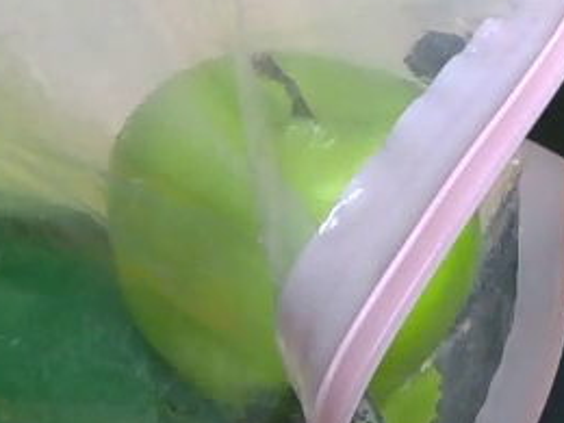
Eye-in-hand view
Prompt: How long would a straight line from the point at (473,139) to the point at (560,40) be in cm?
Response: approx. 2.1cm

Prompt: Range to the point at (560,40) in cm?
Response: approx. 13.3cm

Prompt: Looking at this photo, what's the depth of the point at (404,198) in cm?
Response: approx. 12.7cm

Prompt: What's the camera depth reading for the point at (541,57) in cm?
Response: approx. 13.2cm

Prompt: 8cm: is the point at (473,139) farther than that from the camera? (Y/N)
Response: Y

